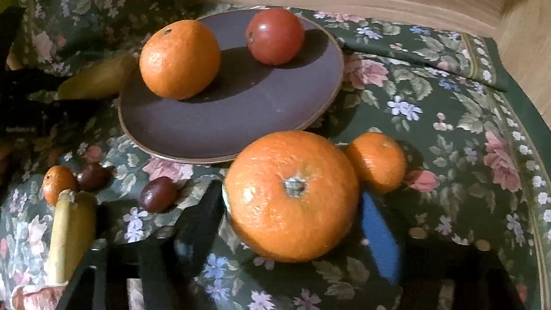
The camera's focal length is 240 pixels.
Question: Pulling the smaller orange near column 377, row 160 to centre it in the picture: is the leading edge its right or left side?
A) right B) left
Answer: B

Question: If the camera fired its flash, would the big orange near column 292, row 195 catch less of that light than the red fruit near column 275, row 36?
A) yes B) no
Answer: B

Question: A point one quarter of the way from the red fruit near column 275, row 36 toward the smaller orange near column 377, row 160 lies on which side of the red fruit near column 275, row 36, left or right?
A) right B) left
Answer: A

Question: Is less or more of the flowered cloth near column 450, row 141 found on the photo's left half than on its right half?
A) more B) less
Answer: B

